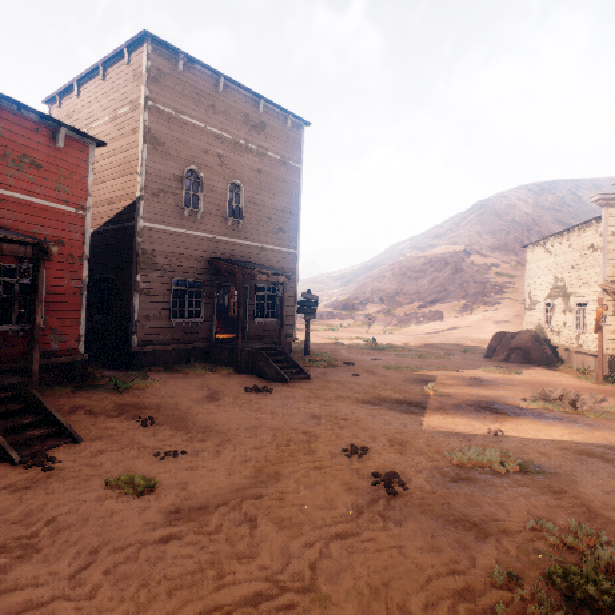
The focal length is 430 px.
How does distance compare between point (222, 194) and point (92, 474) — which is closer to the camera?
point (92, 474)

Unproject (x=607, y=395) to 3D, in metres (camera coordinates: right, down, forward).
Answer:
(10.20, 2.97, 14.69)

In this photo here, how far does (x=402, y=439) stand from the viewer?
8709mm

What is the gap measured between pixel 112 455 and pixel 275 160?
14510 mm

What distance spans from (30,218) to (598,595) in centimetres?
1248

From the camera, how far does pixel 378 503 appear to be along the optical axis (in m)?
5.75

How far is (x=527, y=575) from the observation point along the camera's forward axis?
447cm

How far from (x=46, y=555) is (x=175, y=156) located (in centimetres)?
1296

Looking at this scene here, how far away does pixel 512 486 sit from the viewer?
6543 millimetres

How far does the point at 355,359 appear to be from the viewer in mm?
21027

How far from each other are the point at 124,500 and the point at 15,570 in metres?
1.52

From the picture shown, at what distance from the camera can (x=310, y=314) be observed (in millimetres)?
20714

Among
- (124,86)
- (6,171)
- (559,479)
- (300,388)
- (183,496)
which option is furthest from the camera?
(124,86)

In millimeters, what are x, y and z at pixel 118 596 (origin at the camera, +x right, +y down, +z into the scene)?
(-1668, 2539, 3846)

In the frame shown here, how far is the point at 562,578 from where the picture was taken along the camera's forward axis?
4.42 meters

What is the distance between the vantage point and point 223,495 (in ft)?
19.2

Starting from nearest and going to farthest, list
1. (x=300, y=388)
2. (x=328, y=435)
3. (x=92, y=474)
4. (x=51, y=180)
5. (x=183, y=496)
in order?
(x=183, y=496) < (x=92, y=474) < (x=328, y=435) < (x=51, y=180) < (x=300, y=388)

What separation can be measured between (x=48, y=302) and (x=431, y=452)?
32.6ft

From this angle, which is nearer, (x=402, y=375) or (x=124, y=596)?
(x=124, y=596)

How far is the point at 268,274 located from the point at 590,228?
15.9 meters

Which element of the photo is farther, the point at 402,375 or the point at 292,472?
the point at 402,375

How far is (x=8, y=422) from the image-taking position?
24.3ft

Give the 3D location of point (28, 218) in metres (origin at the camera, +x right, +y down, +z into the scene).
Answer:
(-6.87, -2.22, 10.40)
